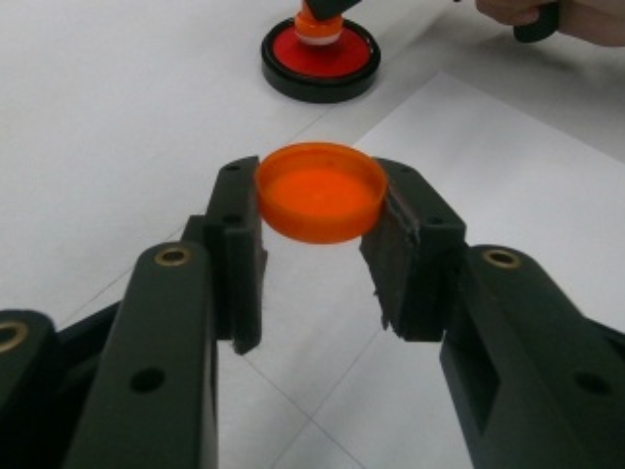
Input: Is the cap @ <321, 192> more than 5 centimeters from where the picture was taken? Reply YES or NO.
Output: YES
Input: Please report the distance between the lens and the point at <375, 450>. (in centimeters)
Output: About 14.2 centimeters from the camera.
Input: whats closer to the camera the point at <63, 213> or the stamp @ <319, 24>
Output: The point at <63, 213>, by the look of it.
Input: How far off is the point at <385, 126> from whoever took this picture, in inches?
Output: Maybe 9.1 inches.
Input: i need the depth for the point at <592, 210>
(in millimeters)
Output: It's 209 millimeters away.
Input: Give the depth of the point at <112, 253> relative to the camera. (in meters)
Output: The camera is 0.174 meters from the point at <112, 253>.
